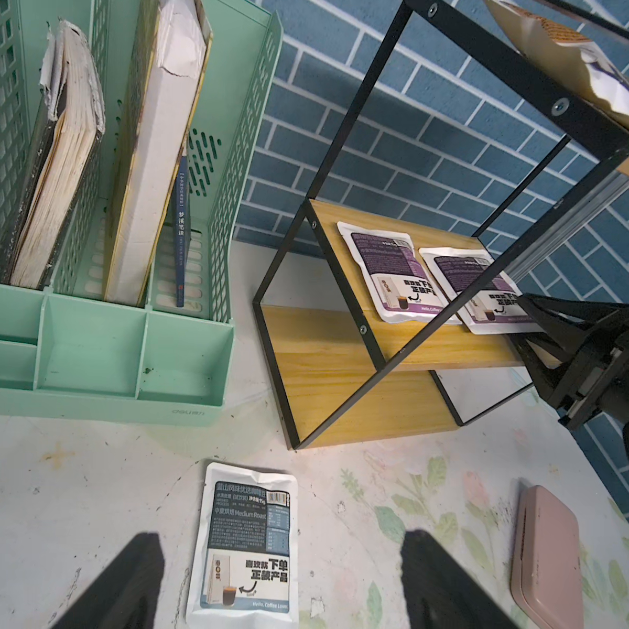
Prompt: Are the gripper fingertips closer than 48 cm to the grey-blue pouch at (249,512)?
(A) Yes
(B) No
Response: A

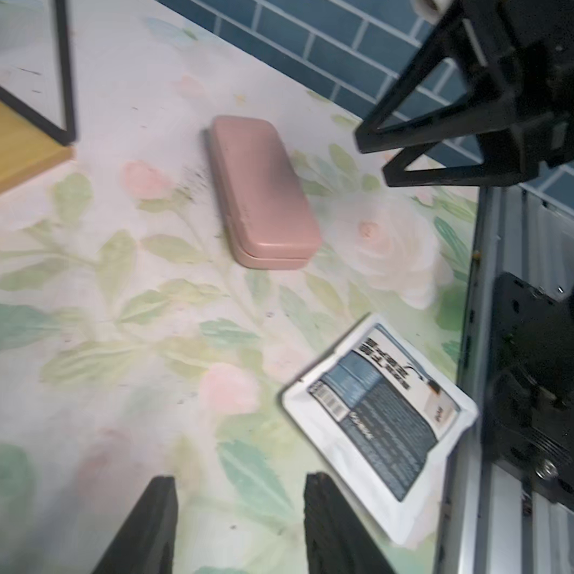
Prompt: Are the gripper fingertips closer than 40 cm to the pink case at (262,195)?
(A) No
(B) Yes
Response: B

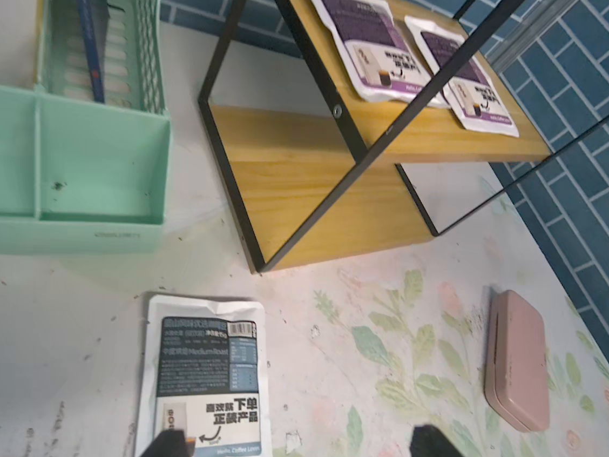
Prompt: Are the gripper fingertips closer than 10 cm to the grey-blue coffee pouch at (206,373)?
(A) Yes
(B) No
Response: B

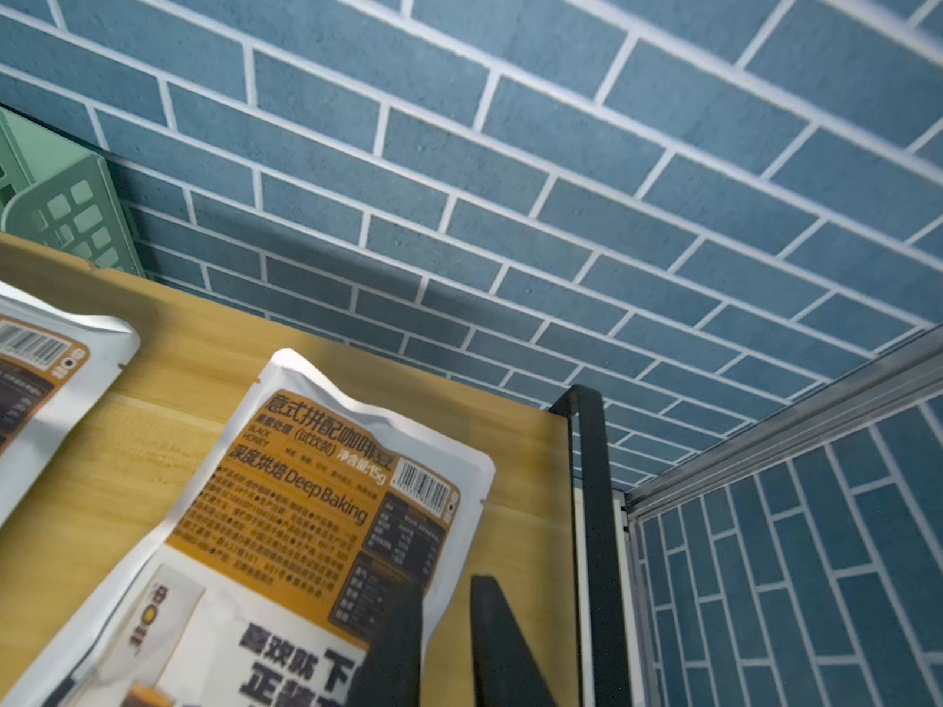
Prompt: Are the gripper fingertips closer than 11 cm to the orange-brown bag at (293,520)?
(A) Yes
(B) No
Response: A

